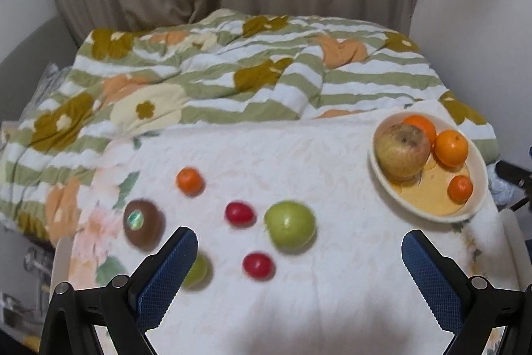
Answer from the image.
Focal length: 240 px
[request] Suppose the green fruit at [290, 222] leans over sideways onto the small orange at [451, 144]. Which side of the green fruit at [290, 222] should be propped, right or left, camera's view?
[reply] Right
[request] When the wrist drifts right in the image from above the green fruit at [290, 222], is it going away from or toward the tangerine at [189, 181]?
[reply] Away from
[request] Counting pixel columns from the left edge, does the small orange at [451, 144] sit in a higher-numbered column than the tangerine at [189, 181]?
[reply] Yes
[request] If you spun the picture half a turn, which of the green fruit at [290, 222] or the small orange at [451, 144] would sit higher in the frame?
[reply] The green fruit
